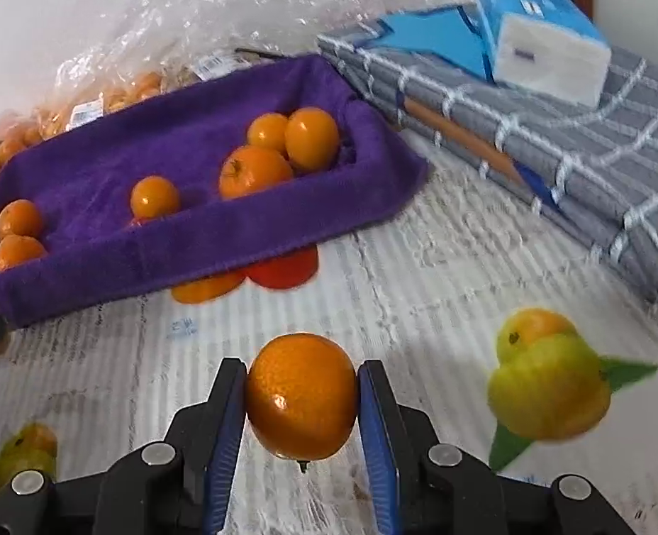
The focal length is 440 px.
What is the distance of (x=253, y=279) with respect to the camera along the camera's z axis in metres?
0.225

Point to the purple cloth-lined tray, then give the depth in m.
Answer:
(95, 177), 0.338 m

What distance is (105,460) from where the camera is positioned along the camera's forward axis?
160mm

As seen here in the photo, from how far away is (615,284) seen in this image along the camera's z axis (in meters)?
0.180

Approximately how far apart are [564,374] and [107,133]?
0.403m

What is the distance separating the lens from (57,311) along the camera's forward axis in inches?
8.90

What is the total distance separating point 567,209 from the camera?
0.194 meters

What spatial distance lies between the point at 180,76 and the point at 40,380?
0.329 meters

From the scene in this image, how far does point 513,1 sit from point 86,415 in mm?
378

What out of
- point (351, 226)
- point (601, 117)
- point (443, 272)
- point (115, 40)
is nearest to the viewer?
point (443, 272)

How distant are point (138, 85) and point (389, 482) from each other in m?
0.464

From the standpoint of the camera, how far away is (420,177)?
0.835 feet

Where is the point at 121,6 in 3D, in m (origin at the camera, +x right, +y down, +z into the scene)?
(-0.244, -0.314, 0.412)

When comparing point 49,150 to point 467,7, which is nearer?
point 49,150

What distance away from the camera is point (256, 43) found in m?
0.400

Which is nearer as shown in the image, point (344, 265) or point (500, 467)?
point (500, 467)

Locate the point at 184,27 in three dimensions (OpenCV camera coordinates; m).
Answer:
(-0.158, -0.270, 0.417)

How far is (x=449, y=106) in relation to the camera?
0.790 feet
